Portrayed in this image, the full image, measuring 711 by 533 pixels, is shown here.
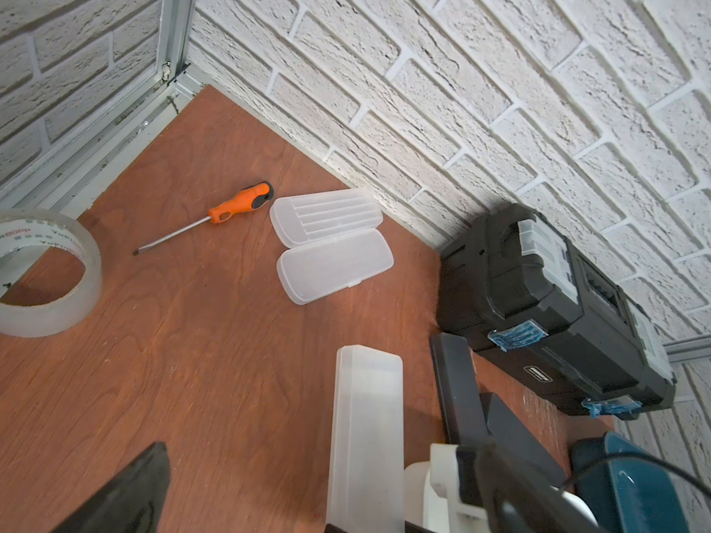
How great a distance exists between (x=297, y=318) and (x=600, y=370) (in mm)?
504

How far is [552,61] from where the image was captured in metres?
0.443

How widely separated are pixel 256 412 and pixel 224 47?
520mm

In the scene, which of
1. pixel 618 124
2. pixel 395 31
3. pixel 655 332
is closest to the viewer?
pixel 395 31

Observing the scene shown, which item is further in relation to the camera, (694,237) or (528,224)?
(694,237)

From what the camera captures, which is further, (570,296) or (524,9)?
(570,296)

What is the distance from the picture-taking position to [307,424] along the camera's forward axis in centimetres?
36.5

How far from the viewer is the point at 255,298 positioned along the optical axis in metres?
0.391

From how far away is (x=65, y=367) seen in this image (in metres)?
0.255

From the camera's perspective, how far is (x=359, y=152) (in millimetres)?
584

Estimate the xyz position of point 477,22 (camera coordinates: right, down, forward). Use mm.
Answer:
(154, -295, 425)

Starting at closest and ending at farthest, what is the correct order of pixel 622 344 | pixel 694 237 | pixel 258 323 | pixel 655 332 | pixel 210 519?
pixel 210 519
pixel 258 323
pixel 622 344
pixel 694 237
pixel 655 332

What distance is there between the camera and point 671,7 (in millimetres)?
391

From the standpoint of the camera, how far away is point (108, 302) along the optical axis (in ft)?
0.964

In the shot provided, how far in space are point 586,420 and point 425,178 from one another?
62.4cm

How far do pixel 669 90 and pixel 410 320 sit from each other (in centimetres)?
44.2

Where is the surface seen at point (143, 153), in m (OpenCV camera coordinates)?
(-0.278, -0.138, 0.384)

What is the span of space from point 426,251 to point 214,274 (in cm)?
43.2

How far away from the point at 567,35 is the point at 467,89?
11.9cm

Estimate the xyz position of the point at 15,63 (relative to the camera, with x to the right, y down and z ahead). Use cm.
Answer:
(-30.2, -16.9, 25.1)

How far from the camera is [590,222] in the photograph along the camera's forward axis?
61.7 cm

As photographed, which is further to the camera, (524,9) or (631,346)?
(631,346)

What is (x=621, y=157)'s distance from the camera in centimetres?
51.8
